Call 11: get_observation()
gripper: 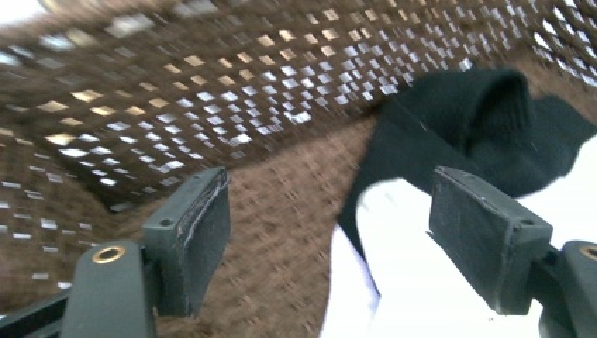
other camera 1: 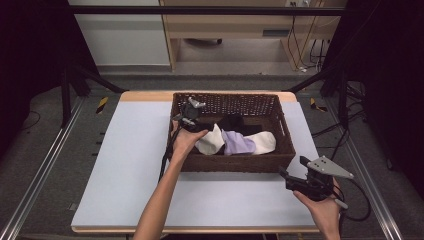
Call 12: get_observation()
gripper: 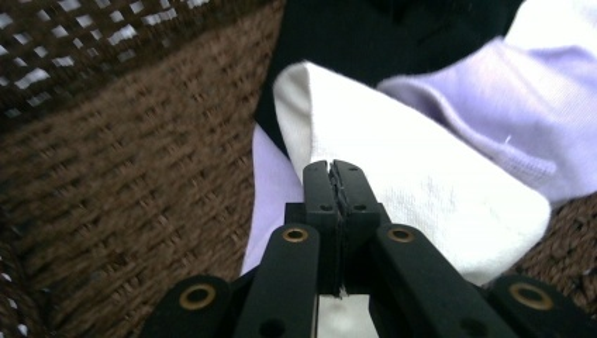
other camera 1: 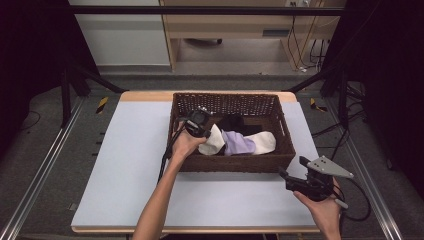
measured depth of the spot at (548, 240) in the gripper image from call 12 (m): 0.150
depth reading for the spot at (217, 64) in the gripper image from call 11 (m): 0.156
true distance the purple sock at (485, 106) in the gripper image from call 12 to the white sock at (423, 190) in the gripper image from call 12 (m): 0.050
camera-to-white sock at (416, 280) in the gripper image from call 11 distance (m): 0.155
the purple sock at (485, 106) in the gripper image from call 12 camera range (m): 0.113
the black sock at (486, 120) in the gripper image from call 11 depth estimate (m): 0.188
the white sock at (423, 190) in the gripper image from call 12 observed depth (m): 0.090
